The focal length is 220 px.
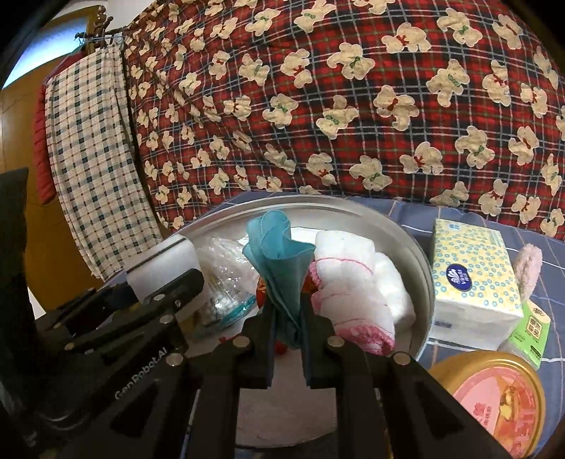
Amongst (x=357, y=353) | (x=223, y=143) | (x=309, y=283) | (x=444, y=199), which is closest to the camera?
(x=357, y=353)

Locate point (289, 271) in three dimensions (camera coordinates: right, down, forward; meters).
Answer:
(0.002, 0.012, 0.095)

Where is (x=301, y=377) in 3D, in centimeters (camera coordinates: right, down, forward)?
(1.2, 9.5, 13.3)

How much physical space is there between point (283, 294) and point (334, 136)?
1.081 feet

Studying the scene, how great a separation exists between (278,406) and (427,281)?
5.20 inches

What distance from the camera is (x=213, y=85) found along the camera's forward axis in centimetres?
38.0

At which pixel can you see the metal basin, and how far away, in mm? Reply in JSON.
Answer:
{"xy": [420, 261], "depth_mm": 137}

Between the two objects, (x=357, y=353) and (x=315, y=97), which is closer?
(x=357, y=353)

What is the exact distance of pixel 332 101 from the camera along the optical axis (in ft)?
0.99

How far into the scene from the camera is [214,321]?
17.4 cm

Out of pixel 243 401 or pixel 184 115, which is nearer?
pixel 243 401

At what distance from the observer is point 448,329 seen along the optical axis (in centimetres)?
12.7

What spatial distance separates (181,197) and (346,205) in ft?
2.15

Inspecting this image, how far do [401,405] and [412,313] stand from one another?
106 mm

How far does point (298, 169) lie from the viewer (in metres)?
0.43

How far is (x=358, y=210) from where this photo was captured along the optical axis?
8.56 inches

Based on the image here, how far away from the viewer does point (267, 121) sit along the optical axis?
0.38 metres

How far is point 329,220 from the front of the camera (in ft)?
0.84
